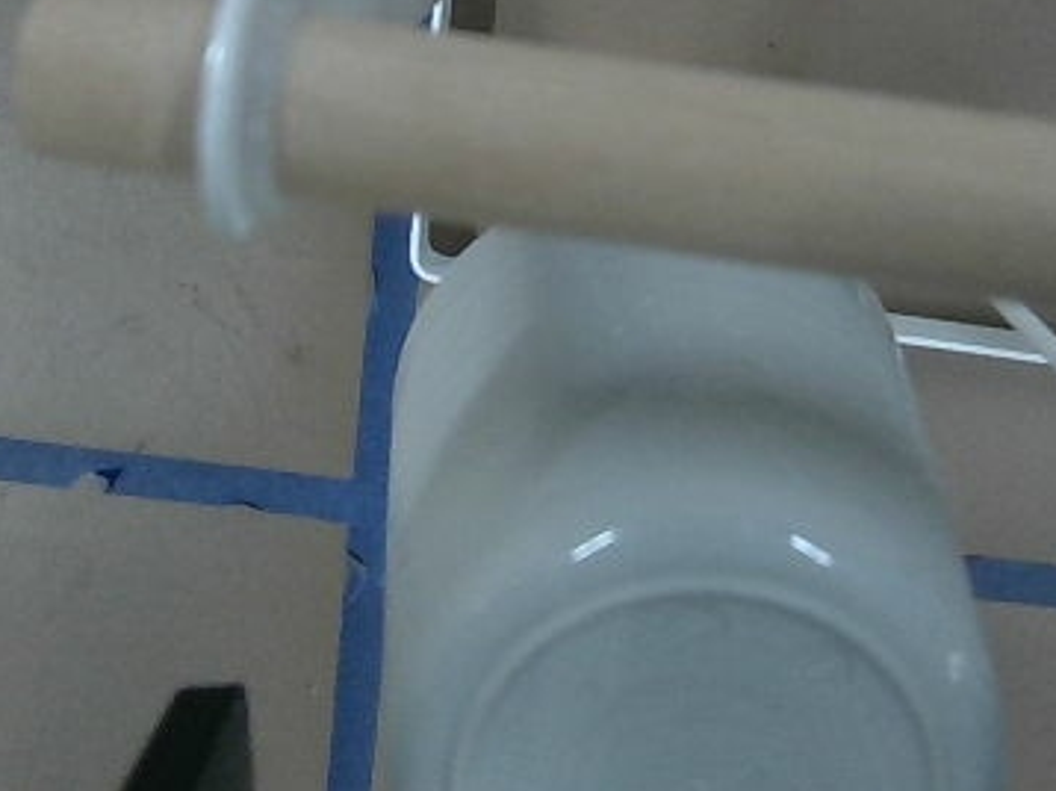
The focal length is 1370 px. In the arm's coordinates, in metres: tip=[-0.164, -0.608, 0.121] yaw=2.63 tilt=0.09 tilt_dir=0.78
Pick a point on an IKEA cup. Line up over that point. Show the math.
IKEA cup: at (688, 686)
Spot straight below the gripper: (659, 711)
Error right in the image ≈ 0.002 m
Error up in the image ≈ 0.024 m
Image right, in the arm's axes = (cos(yaw), sin(yaw)) = (cos(2.63), sin(2.63)) = (-0.872, 0.490)
Image up, in the arm's axes = (-sin(yaw), cos(yaw)) = (-0.490, -0.872)
Move = error right × image right + error up × image up = 0.002 × (-0.872, 0.490) + 0.024 × (-0.490, -0.872) = (-0.014, -0.020) m
New position = tip + move = (-0.164, -0.608) + (-0.014, -0.020) = (-0.178, -0.628) m
Length of the move = √((-0.014)² + (-0.020)²) = 0.024 m
Already lined up (within 0.02 m)? 0.024 ≥ 0.02, so no
